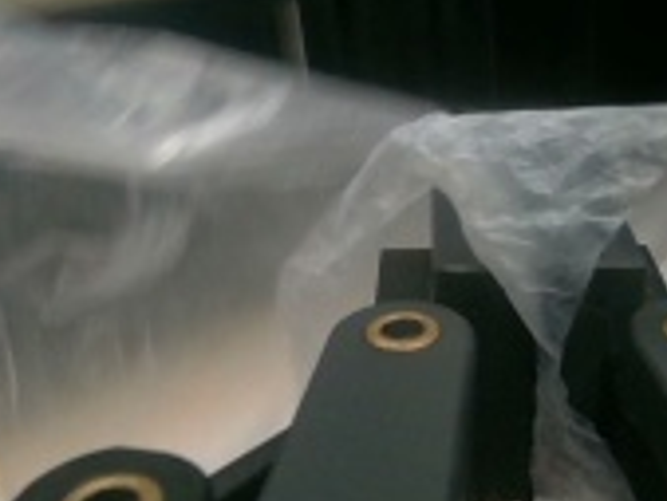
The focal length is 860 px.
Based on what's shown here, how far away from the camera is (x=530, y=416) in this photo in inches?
3.64

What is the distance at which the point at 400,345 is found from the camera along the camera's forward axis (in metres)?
0.08

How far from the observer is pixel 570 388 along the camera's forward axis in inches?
3.52

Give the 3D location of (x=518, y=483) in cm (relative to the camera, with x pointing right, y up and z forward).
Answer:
(2.1, -2.6, 9.5)

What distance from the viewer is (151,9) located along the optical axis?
115.1 centimetres

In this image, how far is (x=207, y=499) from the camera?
64mm

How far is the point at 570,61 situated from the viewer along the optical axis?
162.4 cm

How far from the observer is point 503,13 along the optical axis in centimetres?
167.9

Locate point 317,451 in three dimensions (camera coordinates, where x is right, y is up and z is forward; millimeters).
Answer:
(-1, -15, 65)

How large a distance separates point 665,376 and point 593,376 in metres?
0.02

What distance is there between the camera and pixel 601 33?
5.121 feet

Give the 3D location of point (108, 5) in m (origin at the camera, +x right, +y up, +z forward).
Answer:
(-0.275, 0.306, 1.124)

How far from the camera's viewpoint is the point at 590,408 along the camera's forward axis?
3.48 inches
